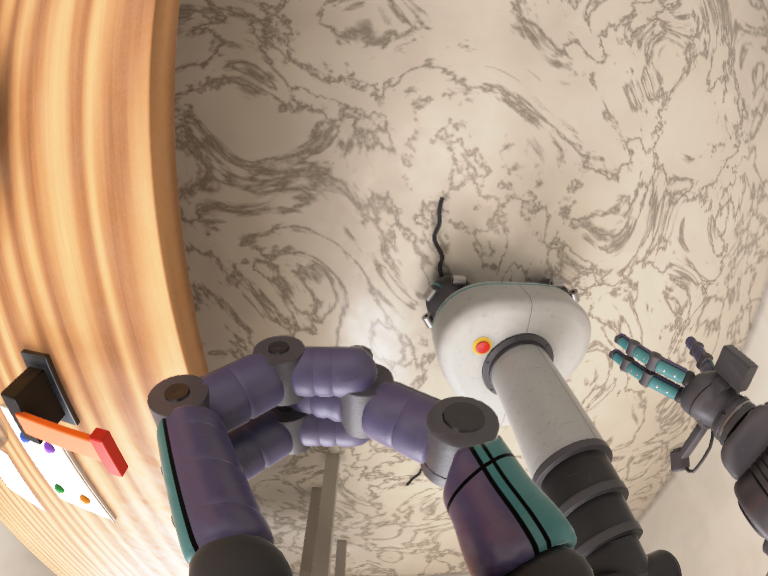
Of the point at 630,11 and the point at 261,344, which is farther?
the point at 630,11

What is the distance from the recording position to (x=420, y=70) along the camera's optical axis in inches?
31.55

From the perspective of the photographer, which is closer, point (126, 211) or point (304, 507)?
point (126, 211)

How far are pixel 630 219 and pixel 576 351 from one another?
49.0cm

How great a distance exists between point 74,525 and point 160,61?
0.783m

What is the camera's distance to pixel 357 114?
0.845m

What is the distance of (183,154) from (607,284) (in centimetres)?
134.7

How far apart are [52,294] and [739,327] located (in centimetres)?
218.5

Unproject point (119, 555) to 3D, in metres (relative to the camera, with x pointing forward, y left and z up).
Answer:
(0.439, 0.513, -0.519)

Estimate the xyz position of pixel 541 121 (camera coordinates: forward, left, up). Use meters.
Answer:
(0.849, -0.423, 0.447)

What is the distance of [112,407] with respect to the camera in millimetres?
272

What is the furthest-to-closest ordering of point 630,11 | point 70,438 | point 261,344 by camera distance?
1. point 630,11
2. point 70,438
3. point 261,344

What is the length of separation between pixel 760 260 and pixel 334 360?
194.6cm

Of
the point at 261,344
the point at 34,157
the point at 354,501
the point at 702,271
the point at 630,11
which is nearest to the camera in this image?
the point at 261,344

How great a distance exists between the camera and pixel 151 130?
185mm

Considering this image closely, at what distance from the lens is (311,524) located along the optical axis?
121.0cm

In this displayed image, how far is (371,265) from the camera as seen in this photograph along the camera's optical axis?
3.296ft

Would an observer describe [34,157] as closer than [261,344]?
No

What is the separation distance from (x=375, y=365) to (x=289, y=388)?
0.018 metres

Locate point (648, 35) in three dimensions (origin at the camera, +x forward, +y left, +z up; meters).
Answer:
(0.717, -0.809, 0.772)

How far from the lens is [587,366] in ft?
3.828

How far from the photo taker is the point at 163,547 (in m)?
0.393

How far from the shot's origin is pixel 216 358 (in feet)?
3.682
